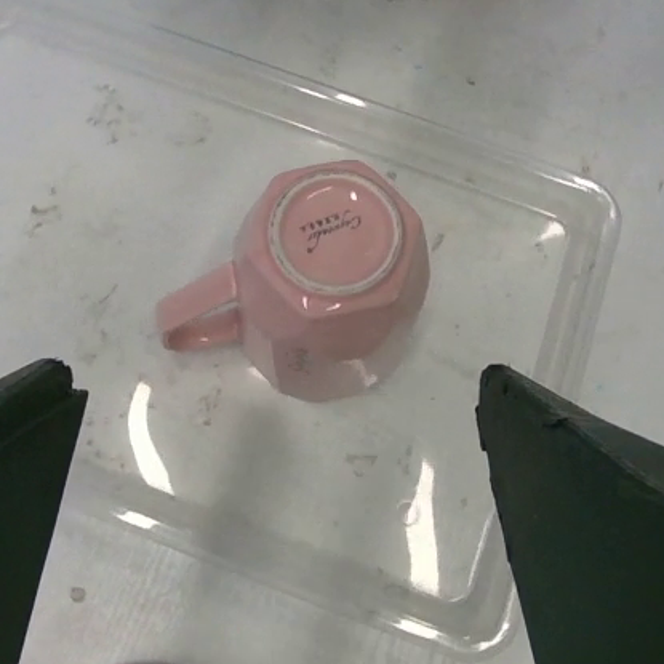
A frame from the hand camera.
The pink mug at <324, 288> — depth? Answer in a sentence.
As far as I can tell, the pink mug at <324, 288> is 23.9 cm from the camera.
